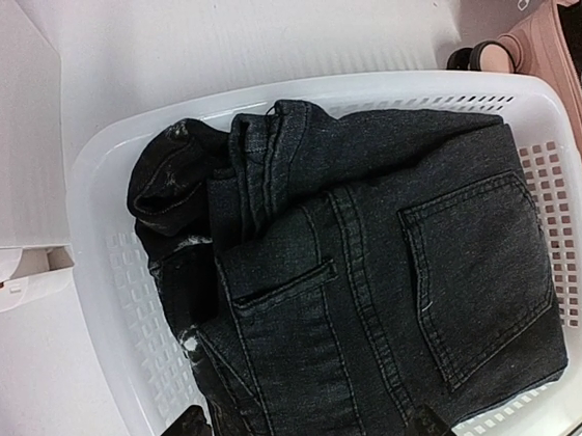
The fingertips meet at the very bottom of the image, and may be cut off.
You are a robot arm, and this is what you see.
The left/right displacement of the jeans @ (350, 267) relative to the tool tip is 2.2 cm right.
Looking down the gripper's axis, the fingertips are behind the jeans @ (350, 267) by 11.0 cm.
